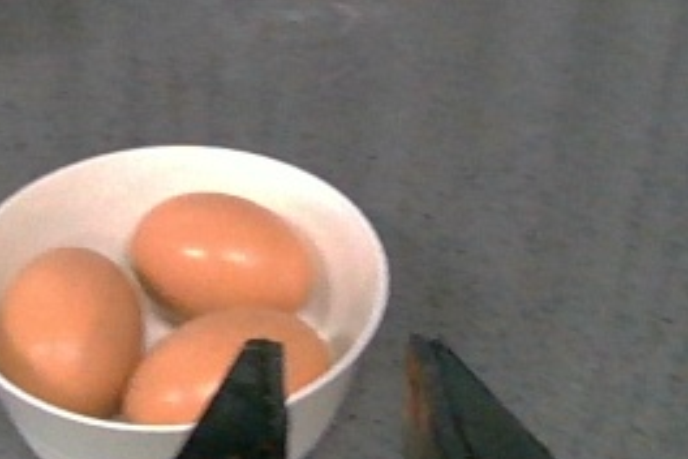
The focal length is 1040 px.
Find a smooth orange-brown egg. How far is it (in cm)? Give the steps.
Position in the image: (209, 251)
Opposite edges: (131, 259), (305, 246)
Size in pixels = √((305 - 131)² + (259 - 246)²) = 174 px
Actual size ≈ 5.2 cm
Depth = focal length × actual size / size in pixels = 1040 × 5.2 / 174 = 31.1 cm
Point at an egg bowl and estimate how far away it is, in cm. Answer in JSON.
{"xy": [87, 202], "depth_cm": 32.2}
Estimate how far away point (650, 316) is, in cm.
33.4
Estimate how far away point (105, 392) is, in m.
0.27
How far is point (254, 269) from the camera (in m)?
0.30
